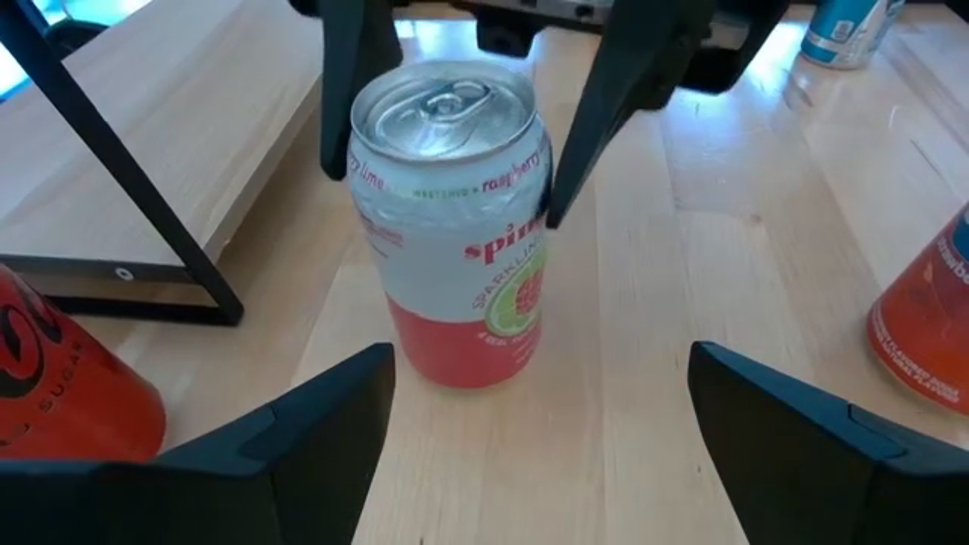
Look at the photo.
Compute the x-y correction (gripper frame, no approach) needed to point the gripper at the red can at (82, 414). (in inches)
left 5.7 and down 1.7
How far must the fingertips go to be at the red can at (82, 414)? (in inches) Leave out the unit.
6.2
